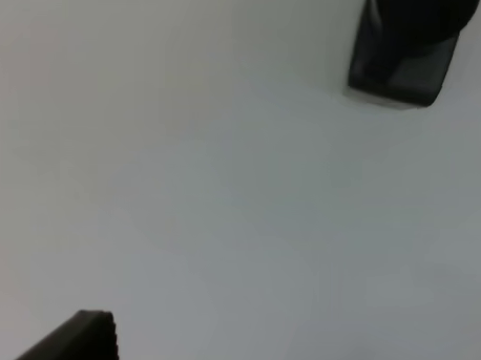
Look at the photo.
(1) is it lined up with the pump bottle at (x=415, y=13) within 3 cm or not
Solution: No
